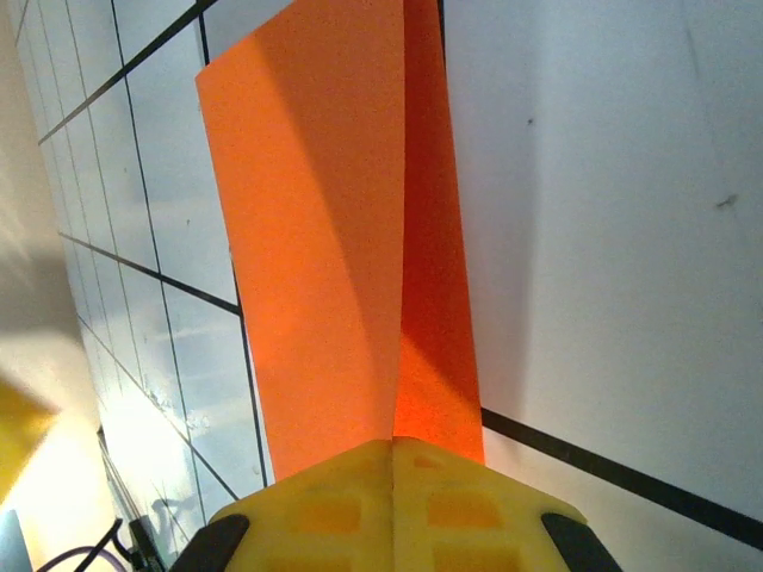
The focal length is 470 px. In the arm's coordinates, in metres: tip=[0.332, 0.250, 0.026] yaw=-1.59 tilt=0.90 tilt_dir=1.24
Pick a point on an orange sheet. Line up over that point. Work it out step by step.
Orange sheet: pixel (324, 106)
Spot straight below the gripper: (432, 444)
Offset right in the image ~ -0.030 m
Offset up in the image ~ 0.071 m
Image right, in the arm's axes = (cos(yaw), sin(yaw)) = (cos(-1.59), sin(-1.59)) = (-0.019, -1.000)
Image up, in the arm's axes = (-sin(yaw), cos(yaw)) = (1.000, -0.019)
Move = offset right * image right + offset up * image up = -0.030 * (-0.019, -1.000) + 0.071 * (1.000, -0.019) = (0.072, 0.029) m
New position = tip + move = (0.332, 0.250) + (0.072, 0.029) = (0.404, 0.279) m
Length of the move = sqrt(0.072**2 + 0.029**2) = 0.078 m
Lined up before the move (within 0.02 m)? 0.078 >= 0.02, so no
